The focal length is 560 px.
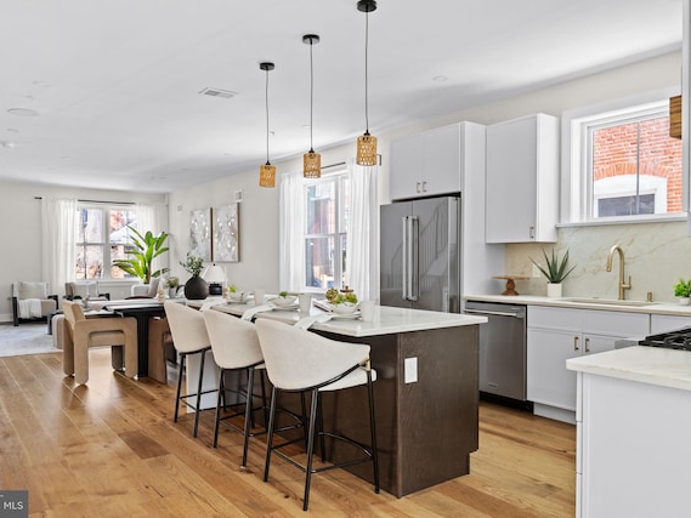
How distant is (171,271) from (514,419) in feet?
29.2

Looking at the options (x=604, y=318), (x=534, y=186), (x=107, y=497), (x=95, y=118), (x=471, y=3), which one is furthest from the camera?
(x=95, y=118)

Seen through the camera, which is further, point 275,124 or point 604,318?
point 275,124

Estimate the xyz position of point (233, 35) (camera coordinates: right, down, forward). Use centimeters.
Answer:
(-72, -144, 359)

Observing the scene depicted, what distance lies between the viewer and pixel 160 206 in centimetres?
1169

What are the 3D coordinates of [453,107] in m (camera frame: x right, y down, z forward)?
(1.01, -1.42, 5.26)

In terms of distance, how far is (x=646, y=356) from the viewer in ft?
5.89

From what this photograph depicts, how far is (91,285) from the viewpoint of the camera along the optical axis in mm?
10393

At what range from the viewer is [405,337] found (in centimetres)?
273

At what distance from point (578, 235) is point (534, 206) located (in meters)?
0.42

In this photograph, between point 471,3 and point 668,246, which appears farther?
point 668,246

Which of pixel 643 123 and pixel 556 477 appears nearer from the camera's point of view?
pixel 556 477

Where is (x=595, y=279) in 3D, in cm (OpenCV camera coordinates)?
(194, 16, 439)

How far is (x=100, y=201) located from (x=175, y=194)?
1460 mm

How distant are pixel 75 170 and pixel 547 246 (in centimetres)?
731

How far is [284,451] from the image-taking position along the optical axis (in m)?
3.34

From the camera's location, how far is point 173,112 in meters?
5.42

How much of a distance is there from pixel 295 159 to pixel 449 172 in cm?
334

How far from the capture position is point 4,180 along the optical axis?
9754 millimetres

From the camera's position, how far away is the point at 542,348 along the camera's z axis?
409 centimetres

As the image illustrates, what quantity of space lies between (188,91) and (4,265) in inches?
290

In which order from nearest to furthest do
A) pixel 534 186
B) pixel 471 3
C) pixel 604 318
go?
1. pixel 471 3
2. pixel 604 318
3. pixel 534 186

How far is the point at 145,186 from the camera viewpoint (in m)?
10.6
